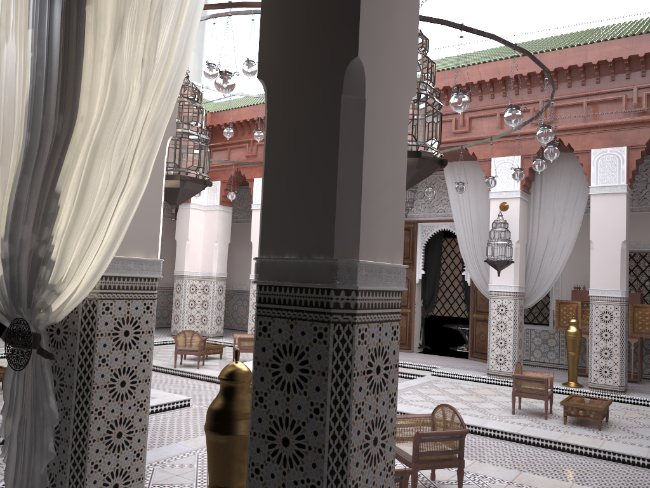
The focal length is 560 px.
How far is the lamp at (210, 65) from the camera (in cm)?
302.7
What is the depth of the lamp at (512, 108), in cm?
238.9
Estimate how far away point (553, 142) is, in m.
2.930
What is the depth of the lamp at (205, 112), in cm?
416.8
